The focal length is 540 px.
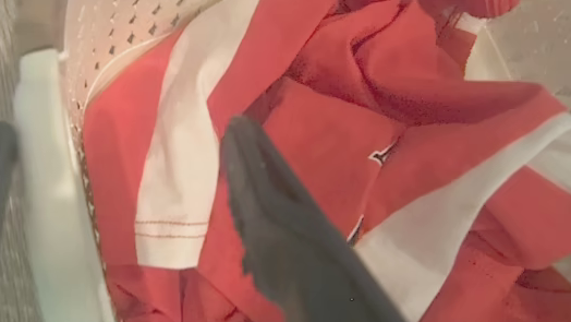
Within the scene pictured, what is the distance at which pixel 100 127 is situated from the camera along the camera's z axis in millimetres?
216

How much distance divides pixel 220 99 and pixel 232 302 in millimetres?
77

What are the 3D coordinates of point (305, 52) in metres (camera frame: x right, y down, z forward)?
(0.009, -0.045, 0.233)

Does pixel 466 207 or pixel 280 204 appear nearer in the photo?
pixel 280 204

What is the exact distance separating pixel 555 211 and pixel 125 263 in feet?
0.545

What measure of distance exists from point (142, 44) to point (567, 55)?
220mm

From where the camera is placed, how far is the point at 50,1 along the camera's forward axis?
105 millimetres

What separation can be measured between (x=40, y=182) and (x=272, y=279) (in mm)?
45

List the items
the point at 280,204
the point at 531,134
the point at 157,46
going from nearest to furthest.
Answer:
the point at 280,204 → the point at 531,134 → the point at 157,46

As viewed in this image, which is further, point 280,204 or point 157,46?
point 157,46

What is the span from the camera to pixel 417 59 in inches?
10.00

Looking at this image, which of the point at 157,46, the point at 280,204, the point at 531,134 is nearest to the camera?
the point at 280,204

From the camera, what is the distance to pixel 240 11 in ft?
0.750

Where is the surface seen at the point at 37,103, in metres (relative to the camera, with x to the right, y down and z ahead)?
(-0.048, -0.010, 0.098)

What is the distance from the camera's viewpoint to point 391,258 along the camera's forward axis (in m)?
0.240

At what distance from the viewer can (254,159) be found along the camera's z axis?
9.4 centimetres

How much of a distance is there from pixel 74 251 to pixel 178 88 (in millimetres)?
132

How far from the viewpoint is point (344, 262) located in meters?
0.079

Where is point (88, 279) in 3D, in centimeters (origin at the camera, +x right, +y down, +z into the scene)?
(-3.4, 2.2, 9.4)

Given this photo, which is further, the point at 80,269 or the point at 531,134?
the point at 531,134

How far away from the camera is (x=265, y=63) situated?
0.224 metres

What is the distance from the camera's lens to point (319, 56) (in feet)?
0.766
